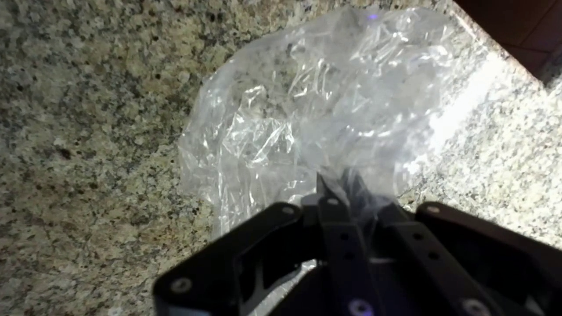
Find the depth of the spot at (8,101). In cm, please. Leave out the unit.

28.6

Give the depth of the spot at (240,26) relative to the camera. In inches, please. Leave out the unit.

11.6

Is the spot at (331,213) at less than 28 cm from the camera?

yes

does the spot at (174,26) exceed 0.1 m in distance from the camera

yes

